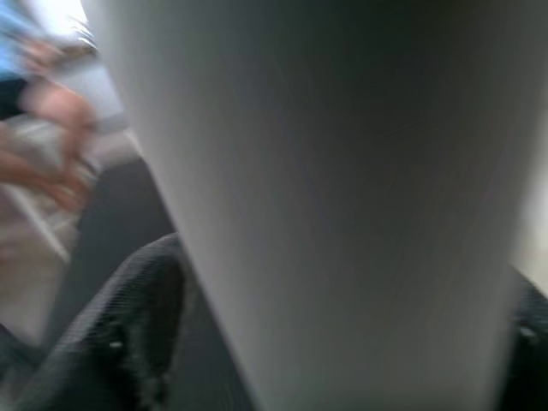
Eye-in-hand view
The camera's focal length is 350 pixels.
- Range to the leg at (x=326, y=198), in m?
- 0.044 meters
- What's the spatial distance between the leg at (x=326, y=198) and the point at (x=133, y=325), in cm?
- 4.3 centimeters
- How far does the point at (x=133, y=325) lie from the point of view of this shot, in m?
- 0.062 meters
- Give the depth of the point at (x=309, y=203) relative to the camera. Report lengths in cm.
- 4.5 centimeters
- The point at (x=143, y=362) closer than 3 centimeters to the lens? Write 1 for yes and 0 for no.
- 0
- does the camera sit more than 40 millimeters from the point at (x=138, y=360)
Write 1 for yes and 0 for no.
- 1
